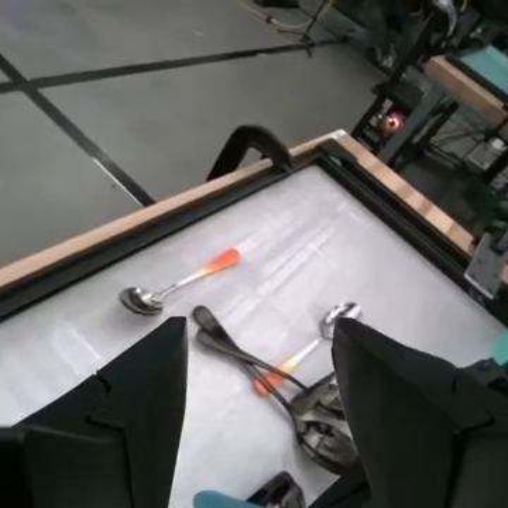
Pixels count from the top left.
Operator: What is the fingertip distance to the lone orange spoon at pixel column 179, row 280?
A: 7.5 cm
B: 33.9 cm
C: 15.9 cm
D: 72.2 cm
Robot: B
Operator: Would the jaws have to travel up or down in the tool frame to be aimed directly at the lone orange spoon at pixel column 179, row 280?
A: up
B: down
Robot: B
